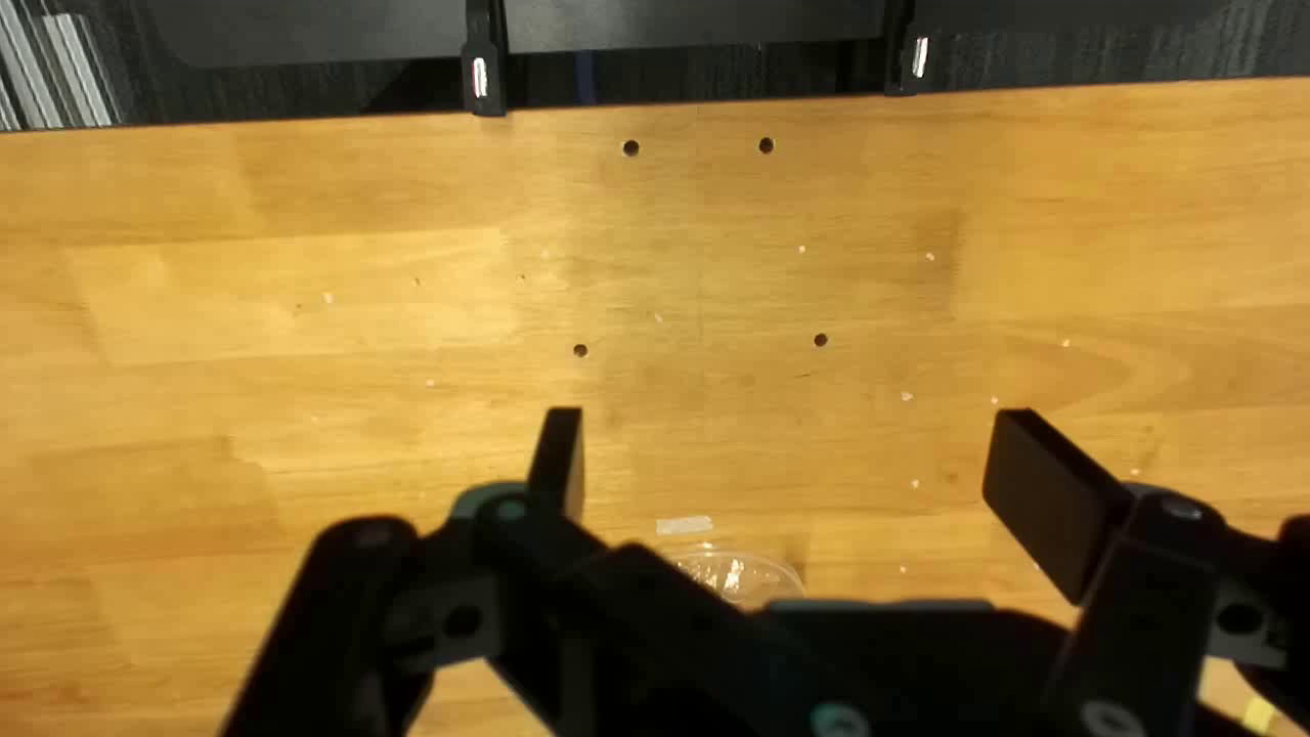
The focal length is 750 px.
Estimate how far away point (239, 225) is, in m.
0.468
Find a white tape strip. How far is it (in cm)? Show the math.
Position in the image: (685, 524)
Opposite edges: (655, 529), (713, 523)
Size in the image = √((713 - 655)² + (529 - 523)²) = 58 px
Real size ≈ 4.3 cm
Distance = focal length × real size / size in the image = 750 × 4.3 / 58 = 55.6 cm
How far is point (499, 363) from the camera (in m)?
0.505
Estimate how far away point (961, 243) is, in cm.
48.2
